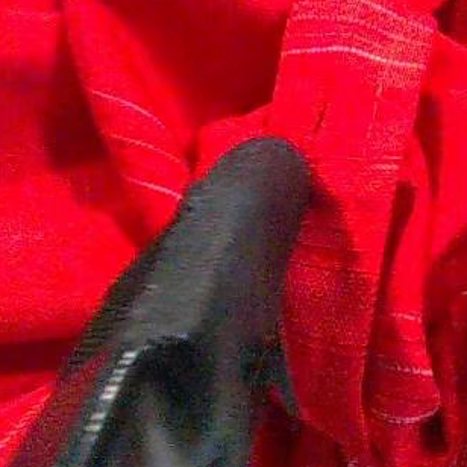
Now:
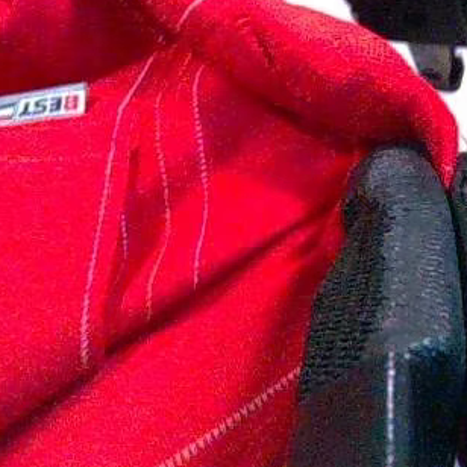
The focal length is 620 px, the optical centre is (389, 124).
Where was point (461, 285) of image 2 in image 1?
on the gripper
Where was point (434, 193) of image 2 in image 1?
on the gripper
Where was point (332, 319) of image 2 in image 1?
on the gripper
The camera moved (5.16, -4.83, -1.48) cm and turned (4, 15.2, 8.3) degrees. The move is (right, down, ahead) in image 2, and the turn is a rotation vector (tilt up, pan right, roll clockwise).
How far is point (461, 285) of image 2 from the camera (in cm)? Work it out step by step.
In image 1: it moves with the camera, so can't triangulate
Depth by eye ≈ 6.7 cm
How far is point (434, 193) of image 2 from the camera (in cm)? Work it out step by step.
In image 1: it moves with the camera, so can't triangulate
Depth by eye ≈ 7.5 cm
